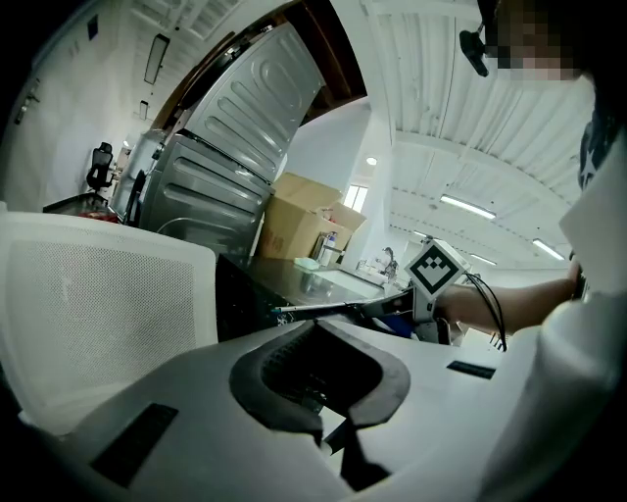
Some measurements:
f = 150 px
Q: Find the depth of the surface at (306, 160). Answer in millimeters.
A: 1689 mm
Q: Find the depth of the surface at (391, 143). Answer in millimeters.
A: 1798 mm
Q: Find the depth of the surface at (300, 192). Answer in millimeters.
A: 848 mm
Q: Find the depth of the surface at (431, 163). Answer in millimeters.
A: 2047 mm
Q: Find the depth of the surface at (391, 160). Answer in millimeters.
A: 2096 mm
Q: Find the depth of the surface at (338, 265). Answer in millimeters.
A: 1164 mm
